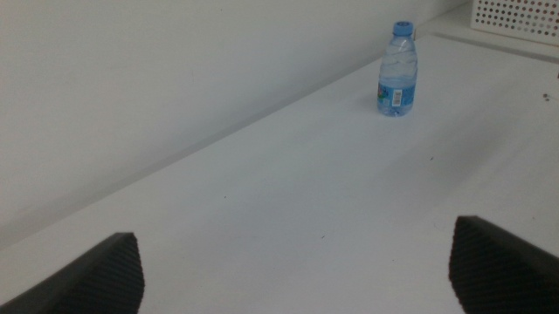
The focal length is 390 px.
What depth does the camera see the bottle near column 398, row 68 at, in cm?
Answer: 69.2 centimetres
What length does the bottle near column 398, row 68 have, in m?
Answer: 0.166 metres
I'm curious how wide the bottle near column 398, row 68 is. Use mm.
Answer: 61 millimetres
